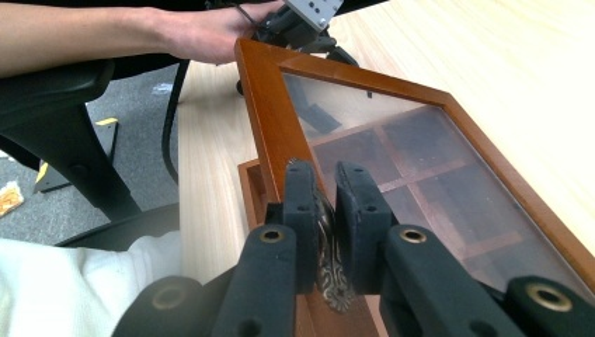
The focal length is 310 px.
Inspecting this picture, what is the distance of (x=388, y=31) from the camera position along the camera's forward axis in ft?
1.424

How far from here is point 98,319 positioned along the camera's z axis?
0.315 metres

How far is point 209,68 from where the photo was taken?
45.6 cm

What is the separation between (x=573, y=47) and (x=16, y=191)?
1882 millimetres

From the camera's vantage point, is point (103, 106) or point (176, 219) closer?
point (176, 219)

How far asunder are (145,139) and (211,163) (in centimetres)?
124.7

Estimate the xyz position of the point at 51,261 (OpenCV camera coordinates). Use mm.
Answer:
(-275, 105, 339)

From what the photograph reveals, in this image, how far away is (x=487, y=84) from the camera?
0.346m

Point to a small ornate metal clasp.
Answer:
(329, 270)

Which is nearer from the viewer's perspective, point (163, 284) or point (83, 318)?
point (163, 284)

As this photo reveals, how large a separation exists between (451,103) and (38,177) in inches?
67.97

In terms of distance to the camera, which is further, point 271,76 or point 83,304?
point 83,304

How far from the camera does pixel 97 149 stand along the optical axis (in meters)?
0.426

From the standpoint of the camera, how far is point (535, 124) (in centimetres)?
30.6

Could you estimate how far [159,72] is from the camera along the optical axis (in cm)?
172.9

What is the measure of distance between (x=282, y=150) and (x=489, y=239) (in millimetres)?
150

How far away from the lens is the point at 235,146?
0.357 meters

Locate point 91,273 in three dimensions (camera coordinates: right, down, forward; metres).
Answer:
(-0.241, 0.124, 0.356)
